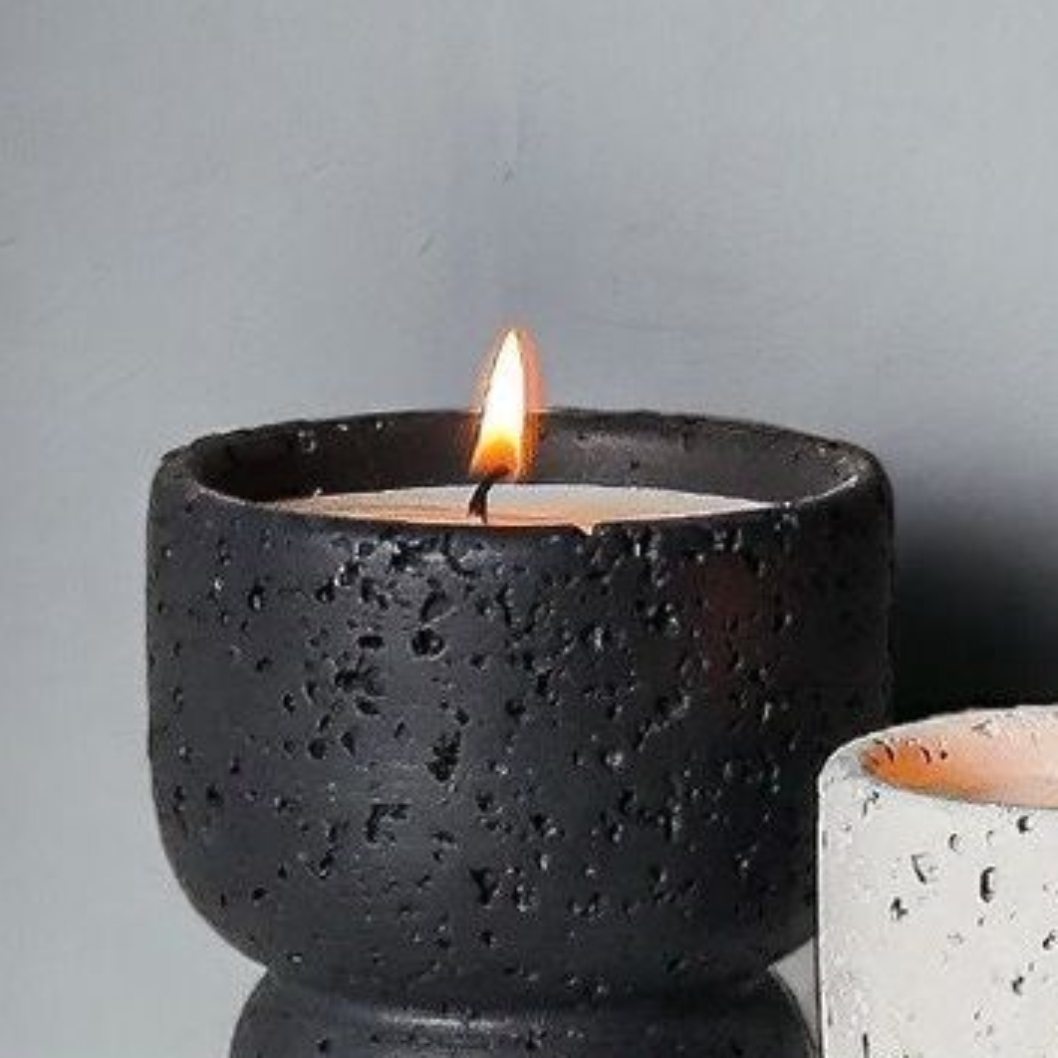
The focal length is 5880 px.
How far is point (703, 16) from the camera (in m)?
0.898
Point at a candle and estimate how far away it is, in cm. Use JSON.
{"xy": [509, 880], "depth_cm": 77.1}
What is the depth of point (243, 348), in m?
0.911
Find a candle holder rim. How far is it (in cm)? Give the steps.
Pixel: (554, 422)
Edge pixels: (159, 470), (883, 470)
Apparent size = 883 - 159 = 724 px
Real size ~ 10.0 cm
Depth = focal length * real size / apparent size = 5880 * 10.0 / 724 = 81.2 cm
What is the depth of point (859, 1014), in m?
0.748
